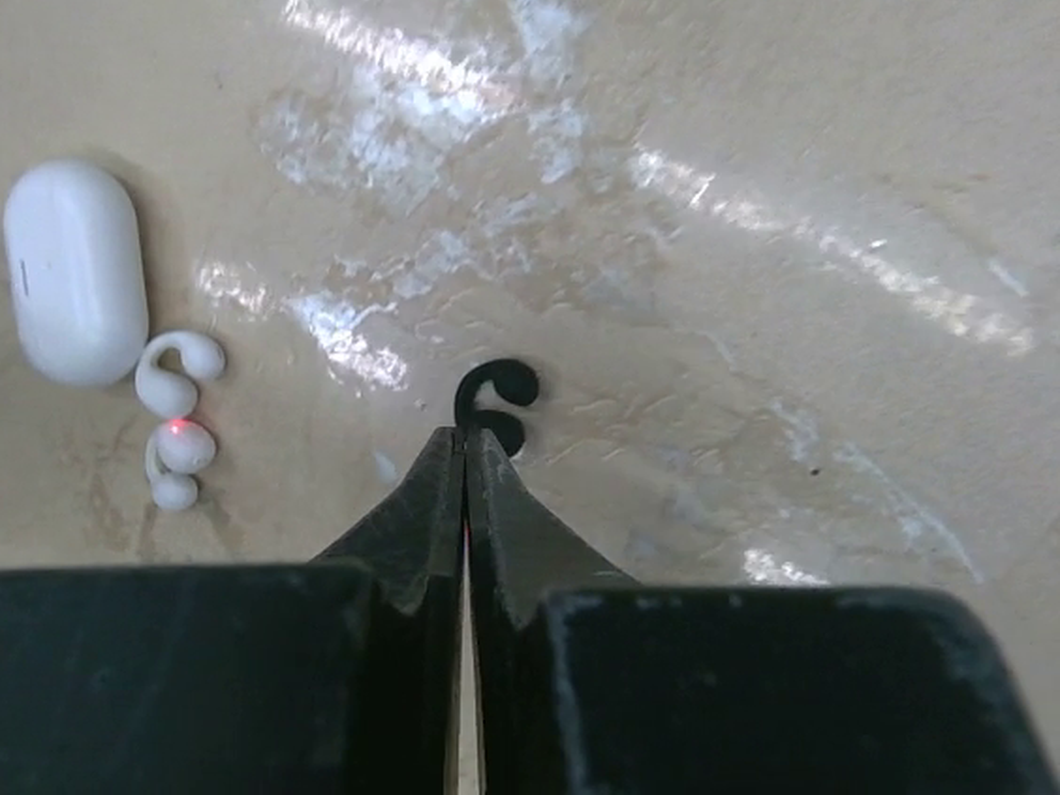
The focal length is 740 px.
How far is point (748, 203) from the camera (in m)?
0.187
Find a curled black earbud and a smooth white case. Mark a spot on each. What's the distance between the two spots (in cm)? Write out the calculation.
Curled black earbud: pixel (515, 382), depth ≈ 20.3 cm
Smooth white case: pixel (72, 241), depth ≈ 20.6 cm
Gap across the image ≈ 13.1 cm
Depth gap = 20.6 - 20.3 = 0.3 cm
Distance = sqrt(gap across the image^2 + depth gap^2) = sqrt(13.1^2 + 0.3^2) = 13.1 cm
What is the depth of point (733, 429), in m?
0.193
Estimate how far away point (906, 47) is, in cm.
17.5
